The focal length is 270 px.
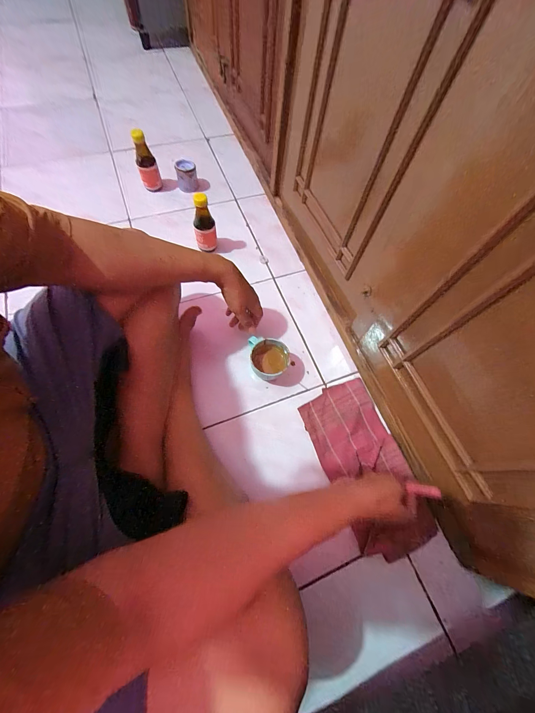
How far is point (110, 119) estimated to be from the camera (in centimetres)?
111.9

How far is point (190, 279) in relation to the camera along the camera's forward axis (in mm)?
479

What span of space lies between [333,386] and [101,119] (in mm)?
1399

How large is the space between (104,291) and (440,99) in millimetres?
489

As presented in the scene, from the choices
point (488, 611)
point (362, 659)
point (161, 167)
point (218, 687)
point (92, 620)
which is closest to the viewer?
point (92, 620)

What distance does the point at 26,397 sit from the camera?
33.9cm

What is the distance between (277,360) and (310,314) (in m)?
0.193

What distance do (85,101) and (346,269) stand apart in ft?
4.677

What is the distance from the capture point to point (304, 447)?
0.544 m

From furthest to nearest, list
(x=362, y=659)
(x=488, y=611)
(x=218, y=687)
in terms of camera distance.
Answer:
(x=488, y=611) > (x=362, y=659) > (x=218, y=687)

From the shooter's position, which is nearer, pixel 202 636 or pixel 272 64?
pixel 202 636

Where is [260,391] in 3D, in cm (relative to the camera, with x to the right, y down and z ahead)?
(-1.6, 7.5, 58.5)

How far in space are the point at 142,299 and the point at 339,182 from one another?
1002mm

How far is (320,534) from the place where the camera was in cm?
31.6

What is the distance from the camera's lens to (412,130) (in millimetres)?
349

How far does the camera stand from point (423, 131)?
13.49 inches

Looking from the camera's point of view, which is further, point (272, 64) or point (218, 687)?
point (272, 64)

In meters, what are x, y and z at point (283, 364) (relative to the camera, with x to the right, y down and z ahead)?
(0.033, 0.017, 0.571)

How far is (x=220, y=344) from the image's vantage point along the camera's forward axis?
677 mm

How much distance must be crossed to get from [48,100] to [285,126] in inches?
46.08

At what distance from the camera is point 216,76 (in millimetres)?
1091

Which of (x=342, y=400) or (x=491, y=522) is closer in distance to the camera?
(x=491, y=522)

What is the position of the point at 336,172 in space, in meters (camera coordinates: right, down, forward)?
(0.266, -0.705, 1.048)
